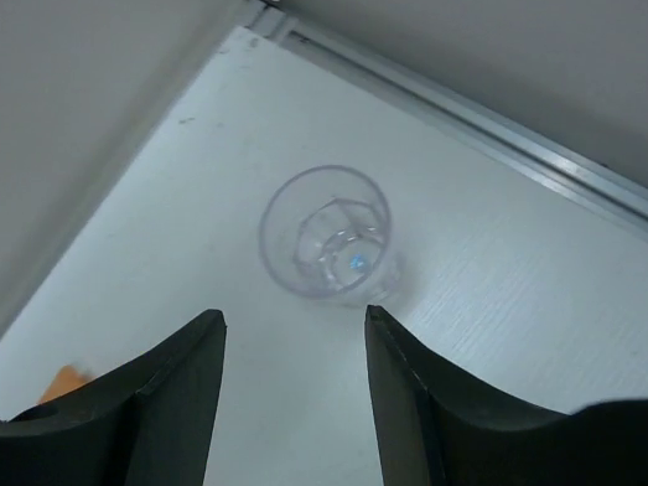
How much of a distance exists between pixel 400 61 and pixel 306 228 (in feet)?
0.55

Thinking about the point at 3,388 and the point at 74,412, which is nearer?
the point at 74,412

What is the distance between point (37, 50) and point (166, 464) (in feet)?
1.26

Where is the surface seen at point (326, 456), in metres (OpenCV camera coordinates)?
(0.002, 0.150, 0.338)

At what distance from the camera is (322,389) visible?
1.157 feet

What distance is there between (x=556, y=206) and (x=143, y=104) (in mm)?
368

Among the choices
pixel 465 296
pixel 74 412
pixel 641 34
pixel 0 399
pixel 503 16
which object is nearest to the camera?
pixel 74 412

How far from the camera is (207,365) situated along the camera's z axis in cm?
12.2

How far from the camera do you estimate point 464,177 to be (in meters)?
0.37

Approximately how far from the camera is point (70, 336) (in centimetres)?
44.3

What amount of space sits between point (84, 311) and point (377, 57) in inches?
13.70

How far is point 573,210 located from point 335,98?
20.8cm

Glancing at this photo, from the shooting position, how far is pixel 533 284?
329 mm

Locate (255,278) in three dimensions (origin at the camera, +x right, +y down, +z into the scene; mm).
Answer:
(-56, 29, 398)

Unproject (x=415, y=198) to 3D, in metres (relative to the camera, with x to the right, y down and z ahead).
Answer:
(0.069, -0.033, 0.373)

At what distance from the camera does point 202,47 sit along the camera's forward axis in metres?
0.47

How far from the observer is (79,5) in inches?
14.56

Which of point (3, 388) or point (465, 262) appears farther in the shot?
point (3, 388)

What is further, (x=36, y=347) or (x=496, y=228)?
(x=36, y=347)

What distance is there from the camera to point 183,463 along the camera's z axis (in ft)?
0.33

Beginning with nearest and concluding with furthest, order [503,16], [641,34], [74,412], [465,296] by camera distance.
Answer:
1. [74,412]
2. [641,34]
3. [503,16]
4. [465,296]

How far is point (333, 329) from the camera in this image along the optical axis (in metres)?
0.36

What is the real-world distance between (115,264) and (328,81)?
256 mm
